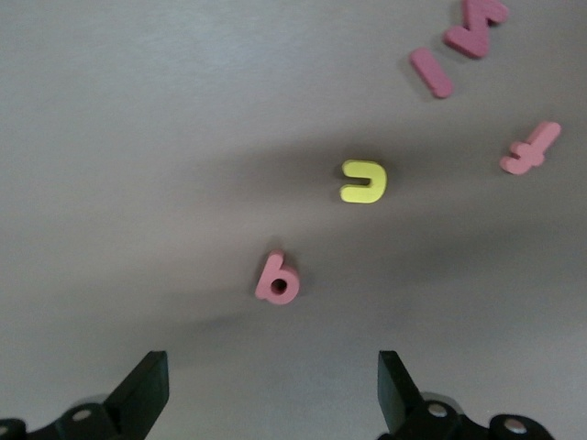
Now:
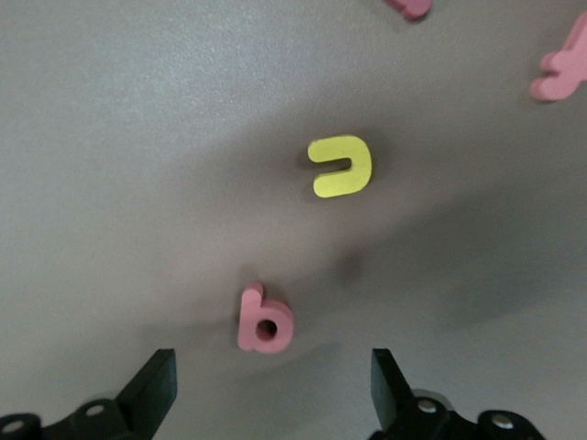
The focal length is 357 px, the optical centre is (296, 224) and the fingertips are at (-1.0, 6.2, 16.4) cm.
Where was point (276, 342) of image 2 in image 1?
[284, 296]
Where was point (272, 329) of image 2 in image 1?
[281, 286]
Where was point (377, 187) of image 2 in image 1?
[385, 202]
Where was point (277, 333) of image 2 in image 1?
[286, 290]
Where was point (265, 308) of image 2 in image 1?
[282, 271]
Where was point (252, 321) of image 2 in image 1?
[270, 278]
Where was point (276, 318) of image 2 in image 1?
[289, 280]
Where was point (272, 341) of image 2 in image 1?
[281, 295]
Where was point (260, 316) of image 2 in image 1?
[277, 276]
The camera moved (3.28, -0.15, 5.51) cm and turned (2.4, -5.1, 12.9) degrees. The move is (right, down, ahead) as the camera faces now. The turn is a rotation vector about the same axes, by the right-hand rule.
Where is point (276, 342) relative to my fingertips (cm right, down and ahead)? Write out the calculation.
In image 1: (284, 296)
Lens distortion: small
With the camera's turn undone = (284, 296) rotated by (-2.4, 5.1, -12.9) degrees = (334, 309)
Shift in x = 334 − 276 = 58 px
Pixels from centre = 334 − 296 = 38 px
Depth = (focal length × move right − pixels from centre × move ahead) / shift = (357 × 3.28 − 38 × 5.51) / 58 = (1170.96 − 209.38) / 58 = 961.58 / 58 = 16.6 cm
Right of the camera = (x − centre x) × depth / focal length = (276 − 296) × 16.6 / 357 = -0.9 cm
Down from the camera = (y − centre y) × depth / focal length = (342 − 224) × 16.6 / 357 = 5.5 cm
From the fingertips = (right, down, depth) − fingertips = (-0.9, 5.5, 16.6) − (-1.0, 6.2, 16.4) = (0.1, -0.7, 0.2) cm
Between the fingers? yes
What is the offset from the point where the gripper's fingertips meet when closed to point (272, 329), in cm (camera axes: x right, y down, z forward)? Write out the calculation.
In image 1: (281, 286)
Lens distortion: small
With the camera's turn undone = (281, 286) rotated by (-2.4, 5.1, -12.9) degrees = (329, 300)
Shift in x = 329 − 272 = 57 px
Pixels from centre = 329 − 296 = 33 px
Depth = (focal length × move right − pixels from centre × move ahead) / shift = (357 × 3.28 − 33 × 5.51) / 57 = (1170.96 − 181.83) / 57 = 989.13 / 57 = 17.4 cm
Right of the camera = (x − centre x) × depth / focal length = (272 − 296) × 17.4 / 357 = -1.2 cm
Down from the camera = (y − centre y) × depth / focal length = (329 − 224) × 17.4 / 357 = 5.1 cm
From the fingertips = (right, down, depth) − fingertips = (-1.2, 5.1, 17.4) − (-1.0, 6.2, 16.4) = (-0.2, -1.1, 1.0) cm
Between the fingers? maybe
